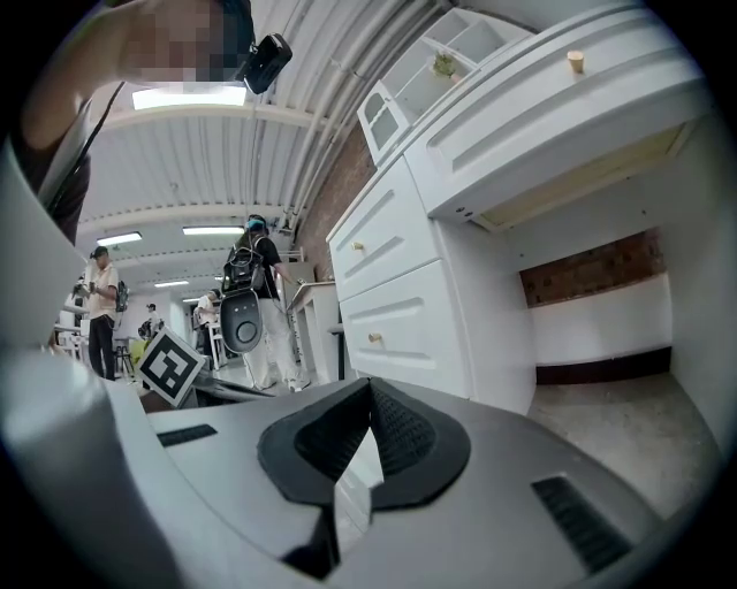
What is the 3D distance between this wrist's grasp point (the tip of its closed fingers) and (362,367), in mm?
399

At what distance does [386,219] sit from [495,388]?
0.394m

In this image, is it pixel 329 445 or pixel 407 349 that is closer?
pixel 329 445

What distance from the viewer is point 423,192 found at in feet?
0.838

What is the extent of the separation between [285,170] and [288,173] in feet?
0.252

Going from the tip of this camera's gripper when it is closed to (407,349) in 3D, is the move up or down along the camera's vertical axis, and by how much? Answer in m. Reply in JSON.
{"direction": "down", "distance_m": 0.054}

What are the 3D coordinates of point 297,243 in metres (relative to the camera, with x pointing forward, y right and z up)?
(3.867, -1.708, 1.184)

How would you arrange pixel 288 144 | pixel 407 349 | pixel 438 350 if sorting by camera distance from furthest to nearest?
1. pixel 288 144
2. pixel 407 349
3. pixel 438 350

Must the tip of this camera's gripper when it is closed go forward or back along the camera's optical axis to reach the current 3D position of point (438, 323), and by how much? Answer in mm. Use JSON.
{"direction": "forward", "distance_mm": 152}

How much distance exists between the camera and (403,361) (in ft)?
1.090

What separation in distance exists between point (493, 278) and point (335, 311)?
96.7cm

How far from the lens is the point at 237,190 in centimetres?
245.1

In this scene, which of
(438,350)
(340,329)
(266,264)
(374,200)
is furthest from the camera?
(266,264)

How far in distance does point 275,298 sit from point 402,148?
4.231ft

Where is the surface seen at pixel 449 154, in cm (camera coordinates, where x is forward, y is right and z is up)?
(20.6, 11.9, 20.7)

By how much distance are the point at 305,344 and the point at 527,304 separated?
1.555 metres

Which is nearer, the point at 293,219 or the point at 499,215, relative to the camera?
the point at 499,215

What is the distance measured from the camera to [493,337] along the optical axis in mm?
282

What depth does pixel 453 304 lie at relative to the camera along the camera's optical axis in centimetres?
23.8

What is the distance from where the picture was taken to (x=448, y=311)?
0.792ft

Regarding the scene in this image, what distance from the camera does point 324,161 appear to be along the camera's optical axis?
78.33 inches

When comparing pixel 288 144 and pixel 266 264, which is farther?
pixel 288 144

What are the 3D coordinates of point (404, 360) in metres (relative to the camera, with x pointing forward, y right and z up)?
(0.330, 0.070, -0.135)

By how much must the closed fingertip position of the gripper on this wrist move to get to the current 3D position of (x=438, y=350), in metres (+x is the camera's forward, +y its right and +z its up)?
(0.154, 0.117, -0.039)

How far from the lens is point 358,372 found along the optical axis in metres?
0.526

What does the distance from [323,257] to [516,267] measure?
2407mm

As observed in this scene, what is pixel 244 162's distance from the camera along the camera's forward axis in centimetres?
196.3
